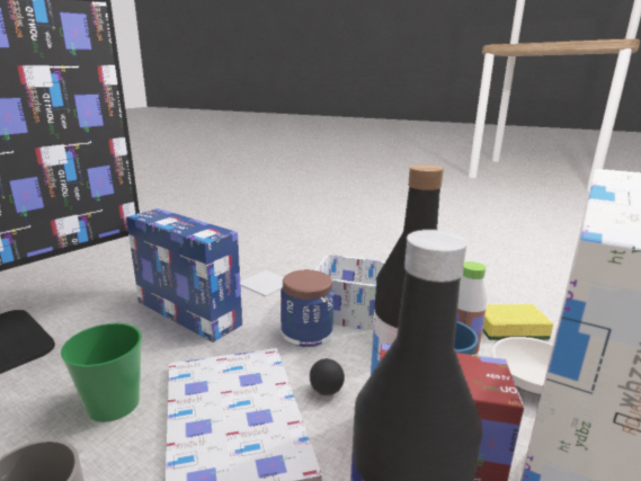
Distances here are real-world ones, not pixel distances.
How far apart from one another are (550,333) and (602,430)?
19.03 inches

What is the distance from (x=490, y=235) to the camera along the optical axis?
1.128 meters

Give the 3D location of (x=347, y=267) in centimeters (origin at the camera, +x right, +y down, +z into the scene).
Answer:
(4.6, 4.8, 78.9)

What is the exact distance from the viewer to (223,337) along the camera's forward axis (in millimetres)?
678

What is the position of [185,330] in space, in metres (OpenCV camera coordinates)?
(-0.217, 0.145, 0.692)

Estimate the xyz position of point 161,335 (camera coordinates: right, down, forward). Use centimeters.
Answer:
(-25.1, 15.0, 67.8)

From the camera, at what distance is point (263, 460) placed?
0.454 meters

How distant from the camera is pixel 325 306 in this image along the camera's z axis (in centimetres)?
64.2

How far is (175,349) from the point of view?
64.3cm

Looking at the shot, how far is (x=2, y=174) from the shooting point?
0.588 meters

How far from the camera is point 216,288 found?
64.3 centimetres

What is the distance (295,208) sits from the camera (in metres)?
1.323

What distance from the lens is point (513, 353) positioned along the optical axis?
640mm
